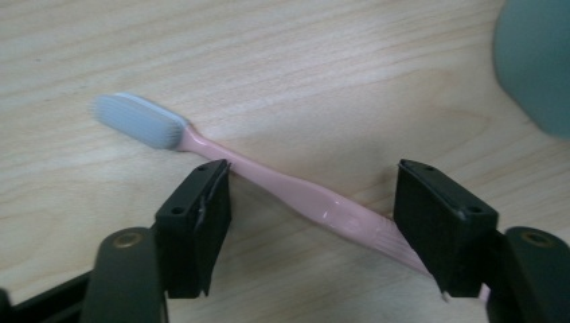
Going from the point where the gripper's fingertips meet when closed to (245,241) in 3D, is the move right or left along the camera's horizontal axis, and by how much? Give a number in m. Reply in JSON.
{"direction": "left", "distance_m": 0.024}

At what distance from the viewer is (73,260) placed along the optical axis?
104 millimetres

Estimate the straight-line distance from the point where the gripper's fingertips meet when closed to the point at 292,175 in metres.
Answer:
0.010

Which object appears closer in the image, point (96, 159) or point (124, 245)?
point (124, 245)

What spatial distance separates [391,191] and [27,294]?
0.137 m

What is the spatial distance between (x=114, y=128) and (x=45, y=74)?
30mm

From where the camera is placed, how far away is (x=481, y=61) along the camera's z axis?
0.359 feet

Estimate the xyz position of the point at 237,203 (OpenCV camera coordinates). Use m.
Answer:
(-0.017, 0.015, 0.106)

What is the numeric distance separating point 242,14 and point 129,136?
5.9 cm

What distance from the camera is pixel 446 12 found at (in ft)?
0.355

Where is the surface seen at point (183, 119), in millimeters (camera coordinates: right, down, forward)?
(-36, -15, 104)

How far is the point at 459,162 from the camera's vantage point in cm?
11.0

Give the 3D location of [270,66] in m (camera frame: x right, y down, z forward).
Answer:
(-0.005, -0.034, 0.105)

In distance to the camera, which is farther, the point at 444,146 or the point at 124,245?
the point at 444,146

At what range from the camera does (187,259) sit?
6.4 cm

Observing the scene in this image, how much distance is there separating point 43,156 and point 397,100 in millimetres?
129

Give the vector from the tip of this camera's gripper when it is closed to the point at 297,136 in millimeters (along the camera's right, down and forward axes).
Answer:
(-5, -17, -7)

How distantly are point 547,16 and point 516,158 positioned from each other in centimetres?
5.0

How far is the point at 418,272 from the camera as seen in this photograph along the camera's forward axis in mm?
110

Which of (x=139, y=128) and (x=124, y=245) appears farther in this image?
(x=139, y=128)

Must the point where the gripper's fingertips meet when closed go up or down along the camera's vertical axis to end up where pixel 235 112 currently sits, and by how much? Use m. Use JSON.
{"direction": "up", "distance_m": 0.025}

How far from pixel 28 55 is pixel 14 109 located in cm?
2.0

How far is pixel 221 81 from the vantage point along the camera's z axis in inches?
4.11

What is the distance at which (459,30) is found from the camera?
0.109 m

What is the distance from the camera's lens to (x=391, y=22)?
0.107 metres
